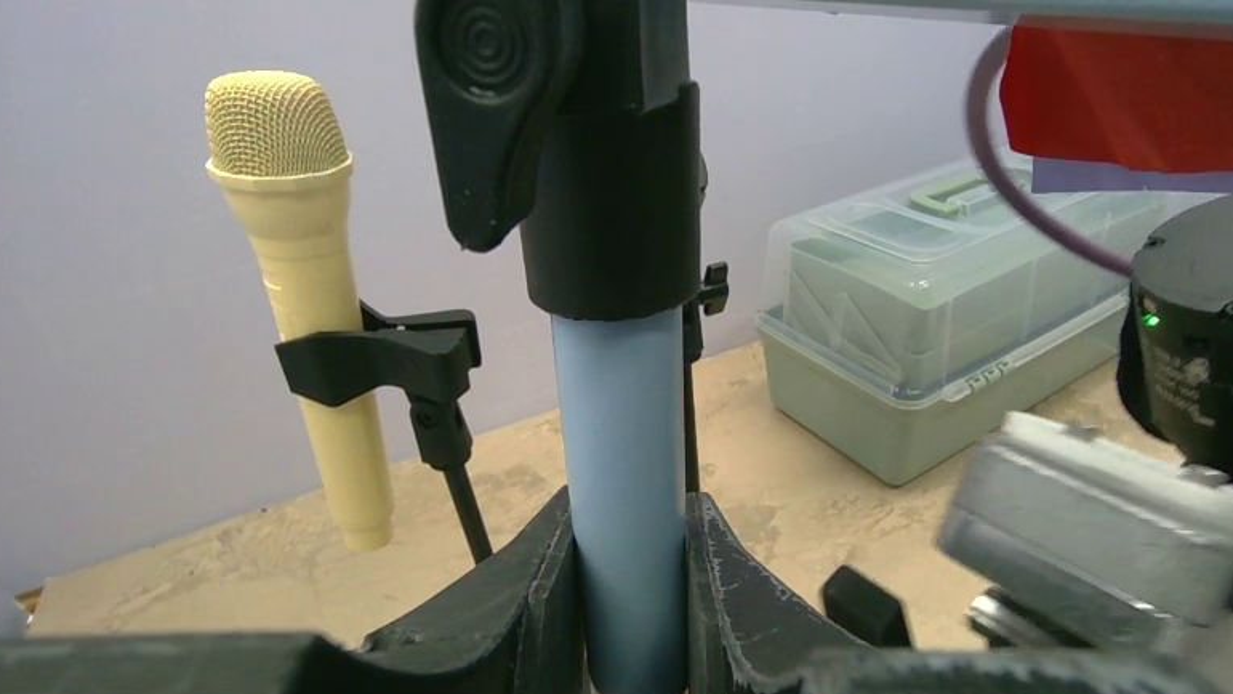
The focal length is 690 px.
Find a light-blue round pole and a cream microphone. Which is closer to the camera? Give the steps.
Light-blue round pole: at (618, 359), depth ≈ 9.1 cm
Cream microphone: at (279, 167), depth ≈ 24.8 cm
Comparison: 9.1 < 24.8
Closer to the camera: light-blue round pole
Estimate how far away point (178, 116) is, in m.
0.531
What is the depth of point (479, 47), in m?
0.067
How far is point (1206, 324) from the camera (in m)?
0.149
